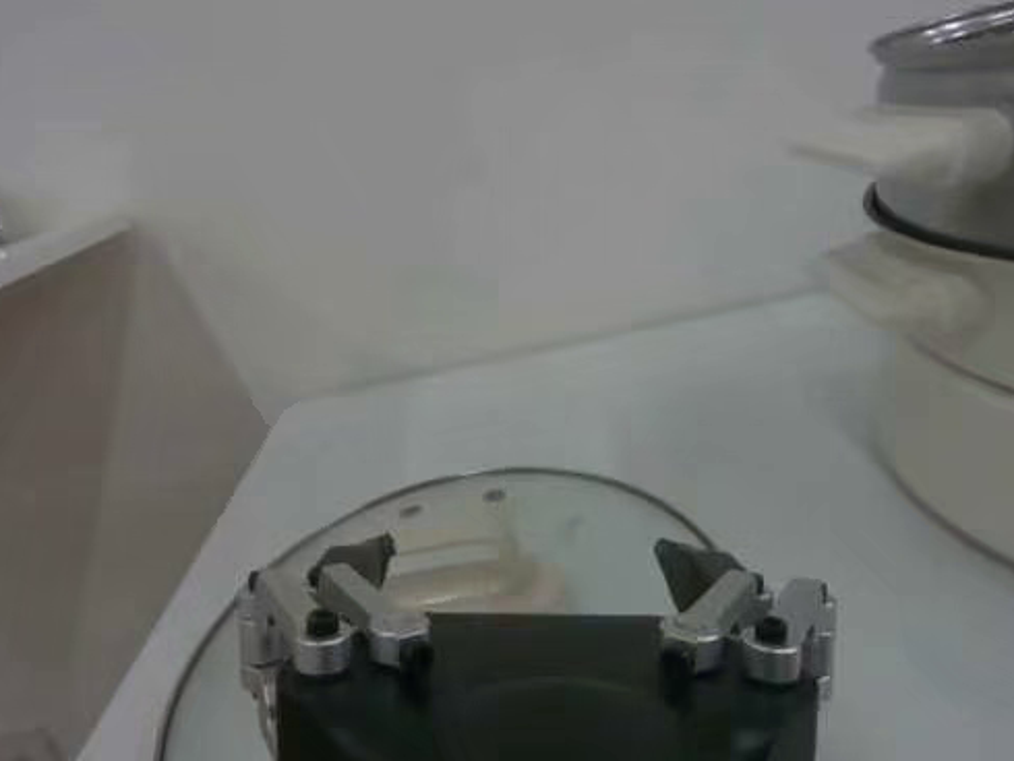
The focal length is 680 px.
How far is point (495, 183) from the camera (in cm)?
56.9
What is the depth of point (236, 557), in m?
0.432
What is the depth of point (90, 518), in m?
0.707
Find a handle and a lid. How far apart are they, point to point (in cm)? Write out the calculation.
Handle: at (905, 143), depth ~ 23.3 cm
Lid: at (969, 44), depth ~ 22.7 cm
Gap across the image ~ 3.6 cm
Depth gap = 23.3 - 22.7 = 0.6 cm
Distance = sqrt(gap across the image**2 + depth gap**2) = sqrt(3.6**2 + 0.6**2) = 3.6 cm
